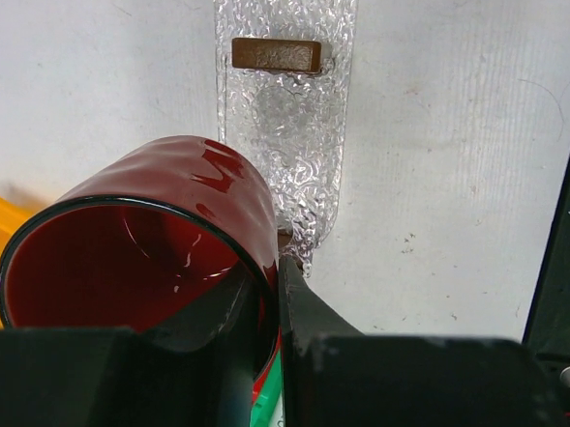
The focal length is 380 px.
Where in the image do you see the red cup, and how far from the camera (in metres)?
(167, 225), 0.176 metres

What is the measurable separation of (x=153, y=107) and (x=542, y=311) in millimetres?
419

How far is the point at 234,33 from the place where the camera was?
32.4 cm

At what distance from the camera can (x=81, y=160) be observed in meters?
0.41

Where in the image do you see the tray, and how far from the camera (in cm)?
(285, 128), 34.6 cm

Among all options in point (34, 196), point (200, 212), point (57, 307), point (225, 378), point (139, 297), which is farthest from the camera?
point (34, 196)

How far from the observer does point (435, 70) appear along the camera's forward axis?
11.87 inches

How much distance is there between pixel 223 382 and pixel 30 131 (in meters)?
0.44

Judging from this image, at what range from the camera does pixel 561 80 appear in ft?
0.94

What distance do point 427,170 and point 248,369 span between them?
271mm

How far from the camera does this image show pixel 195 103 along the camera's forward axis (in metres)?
0.35

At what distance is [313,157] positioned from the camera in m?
0.35

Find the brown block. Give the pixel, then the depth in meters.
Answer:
(276, 54), 0.244 meters

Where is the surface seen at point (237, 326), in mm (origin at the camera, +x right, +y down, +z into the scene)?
(-11, 26, 87)

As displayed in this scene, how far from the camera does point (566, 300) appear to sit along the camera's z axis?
34.9 centimetres

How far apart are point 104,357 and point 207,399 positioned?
0.03 metres

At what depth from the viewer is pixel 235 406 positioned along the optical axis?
3.60 inches

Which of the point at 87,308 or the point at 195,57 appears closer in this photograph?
the point at 87,308

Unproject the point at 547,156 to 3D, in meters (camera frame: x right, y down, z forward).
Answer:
(0.212, -0.047, 0.307)

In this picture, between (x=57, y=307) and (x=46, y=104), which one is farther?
(x=46, y=104)
